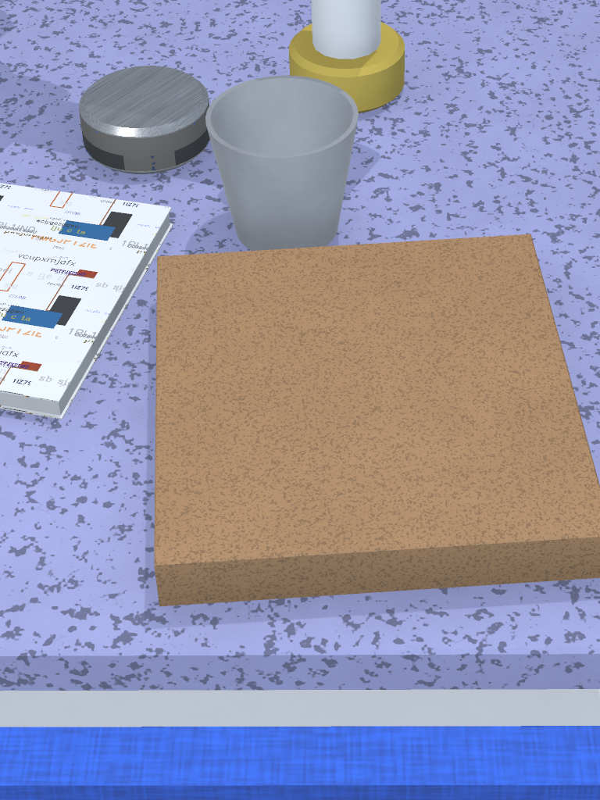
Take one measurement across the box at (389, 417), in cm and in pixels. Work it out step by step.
Physical span: about 21.7 cm
Edge pixels: (155, 431), (577, 406)
Apparent span = sqrt((577 - 155)^2 + (431 - 406)^2) = 423 px
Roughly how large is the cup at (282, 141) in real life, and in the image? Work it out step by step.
Physical span: about 10.6 cm
Edge pixels: (279, 75), (289, 248)
Apparent span = sqrt((289 - 279)^2 + (248 - 75)^2) = 173 px
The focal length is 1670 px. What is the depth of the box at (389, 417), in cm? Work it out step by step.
Distance from the camera = focal length * physical span / apparent span = 1670 * 21.7 / 423 = 85.7 cm
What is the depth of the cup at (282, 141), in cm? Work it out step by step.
Distance from the camera = focal length * physical span / apparent span = 1670 * 10.6 / 173 = 102.3 cm
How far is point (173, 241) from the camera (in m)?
1.028
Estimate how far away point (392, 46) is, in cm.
112.8
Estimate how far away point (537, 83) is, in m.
1.153
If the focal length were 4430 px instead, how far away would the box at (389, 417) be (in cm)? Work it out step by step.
Distance from the camera = focal length * physical span / apparent span = 4430 * 21.7 / 423 = 227.3 cm
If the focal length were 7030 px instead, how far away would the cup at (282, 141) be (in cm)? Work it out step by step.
Distance from the camera = focal length * physical span / apparent span = 7030 * 10.6 / 173 = 430.7 cm
